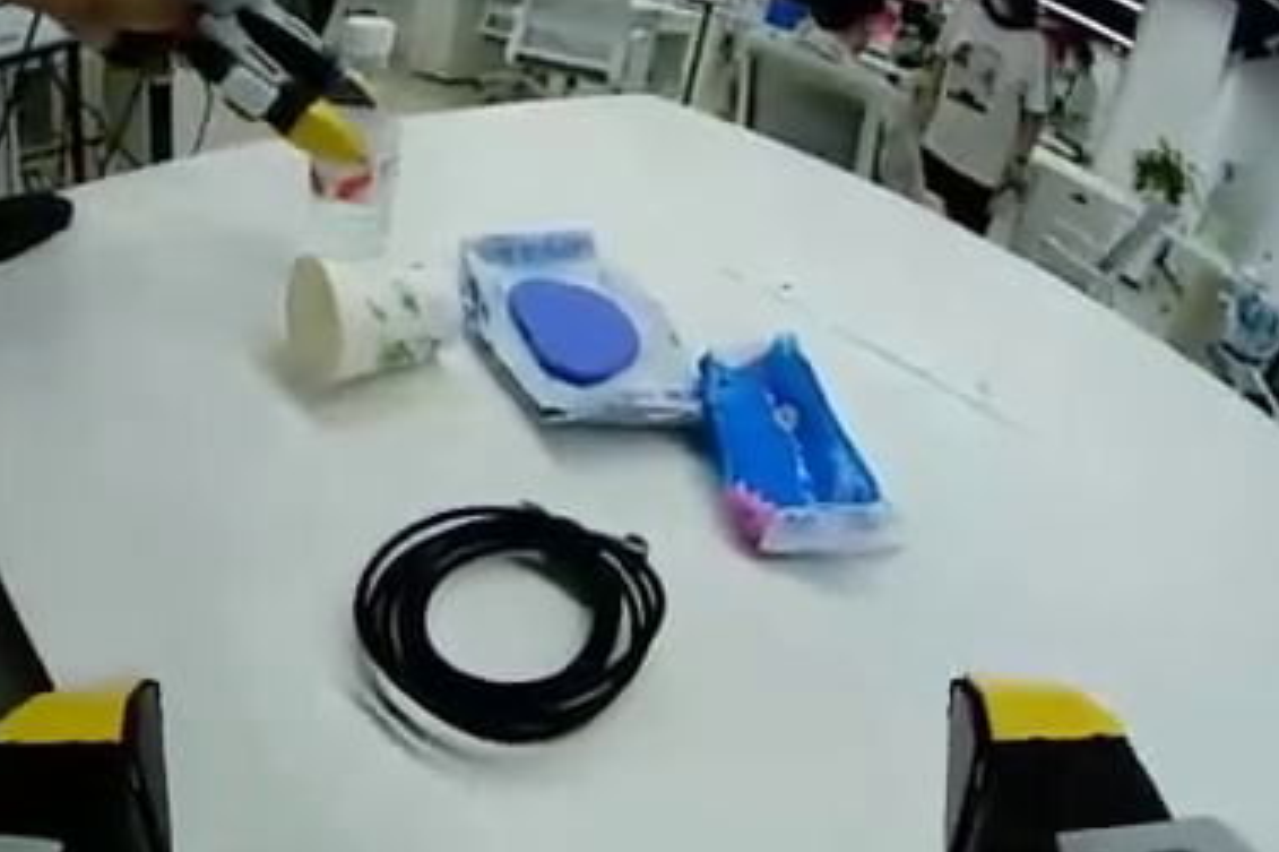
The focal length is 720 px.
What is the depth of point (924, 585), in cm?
33.1
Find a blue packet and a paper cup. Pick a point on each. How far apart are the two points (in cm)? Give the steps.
Blue packet: at (798, 493), depth ~ 35.0 cm
Paper cup: at (354, 317), depth ~ 35.0 cm
Difference across the image ~ 24.2 cm
Depth difference = 35.0 - 35.0 = 0.0 cm
Distance = sqrt(difference across the image**2 + depth difference**2) = sqrt(24.2**2 + 0.0**2) = 24.2 cm
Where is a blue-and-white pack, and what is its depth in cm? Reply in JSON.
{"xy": [575, 334], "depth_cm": 45.1}
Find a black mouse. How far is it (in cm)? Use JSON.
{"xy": [8, 225], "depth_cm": 42.7}
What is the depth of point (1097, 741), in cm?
6.8
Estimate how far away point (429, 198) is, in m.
0.632
